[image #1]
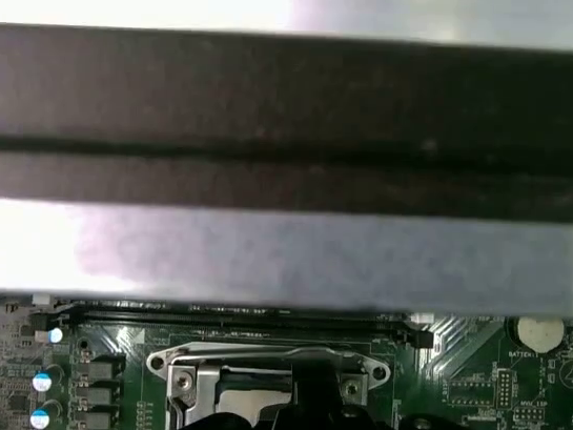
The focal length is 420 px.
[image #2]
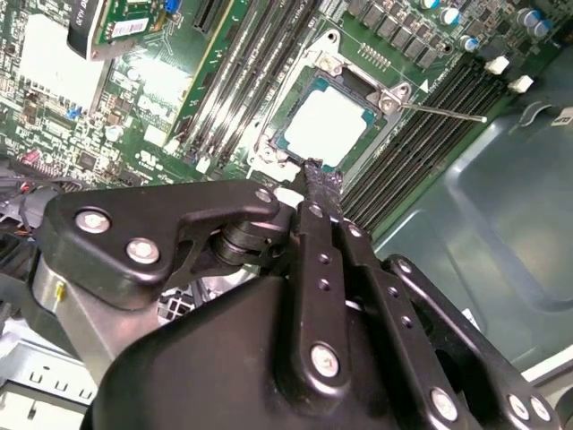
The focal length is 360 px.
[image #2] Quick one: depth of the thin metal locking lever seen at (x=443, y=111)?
22.4 centimeters
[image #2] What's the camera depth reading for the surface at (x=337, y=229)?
12.5 centimeters
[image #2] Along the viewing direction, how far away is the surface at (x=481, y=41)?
20.5 centimeters
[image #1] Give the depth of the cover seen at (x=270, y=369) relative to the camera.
17.2 centimeters
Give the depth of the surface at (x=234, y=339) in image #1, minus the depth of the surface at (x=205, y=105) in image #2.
-5.2 centimeters
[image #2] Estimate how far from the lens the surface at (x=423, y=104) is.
22.7 centimeters
